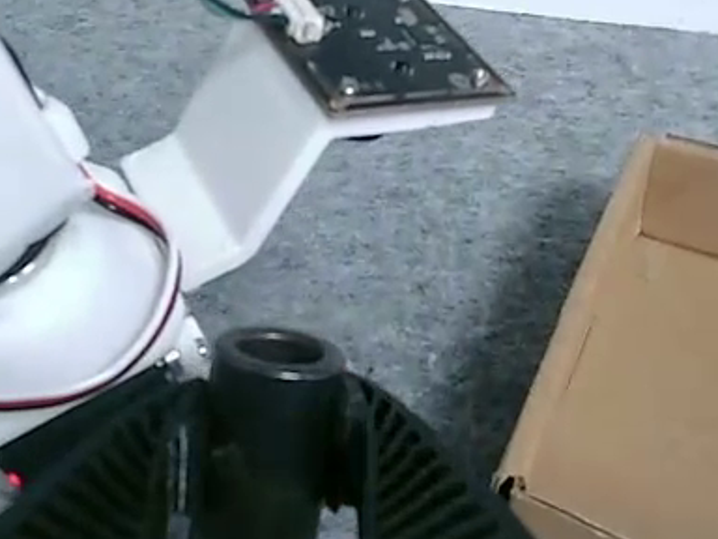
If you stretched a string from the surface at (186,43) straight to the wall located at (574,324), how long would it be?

10.2 in

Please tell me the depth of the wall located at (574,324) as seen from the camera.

8.9 in

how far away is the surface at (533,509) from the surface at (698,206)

6.0 in

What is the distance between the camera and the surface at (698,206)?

11.7 in

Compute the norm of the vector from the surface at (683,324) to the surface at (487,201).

3.3 in

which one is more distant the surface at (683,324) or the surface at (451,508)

the surface at (683,324)

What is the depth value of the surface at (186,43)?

15.9 in

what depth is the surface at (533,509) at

7.5 in

